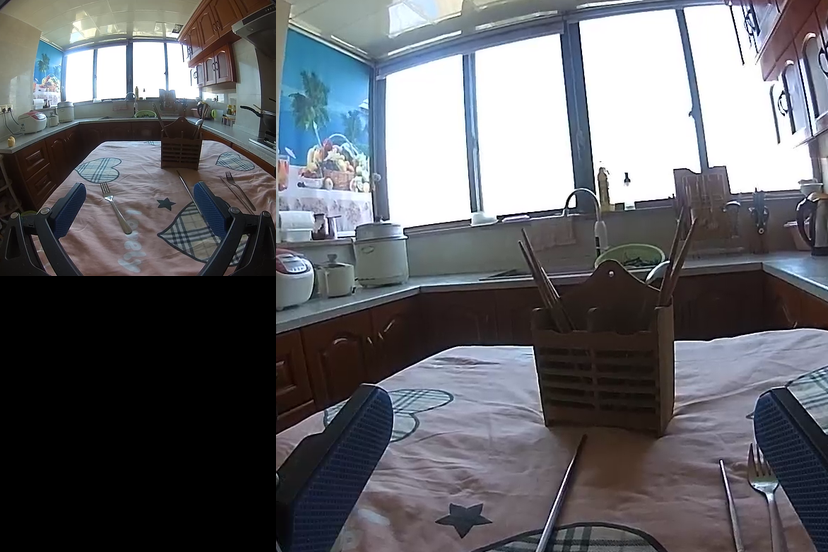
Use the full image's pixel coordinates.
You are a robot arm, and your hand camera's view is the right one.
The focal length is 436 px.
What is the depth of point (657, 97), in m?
2.322
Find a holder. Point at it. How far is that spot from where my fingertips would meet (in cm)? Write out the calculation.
Where the fingertips would meet: pixel (573, 381), depth: about 12.9 cm
Holder: pixel (605, 378), depth: about 45.0 cm
Ahead = object depth - fingertip depth = 45.0 - 12.9 = 32.1 cm
Right of the fingertips: about 3.6 cm
Down from the fingertips: about 8.8 cm
Total distance = sqrt(ahead^2 + right^2 + down^2) = sqrt(32.1^2 + 3.6^2 + 8.8^2) = 33.5 cm
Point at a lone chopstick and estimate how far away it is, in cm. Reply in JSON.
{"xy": [559, 505], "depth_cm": 32.1}
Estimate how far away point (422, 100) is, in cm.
251.2
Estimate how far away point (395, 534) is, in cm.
28.2
